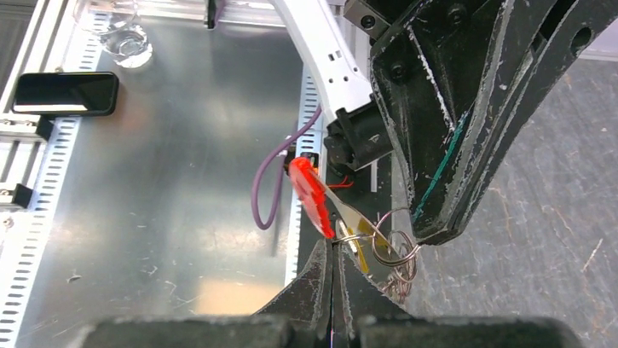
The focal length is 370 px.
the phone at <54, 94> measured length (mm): 152
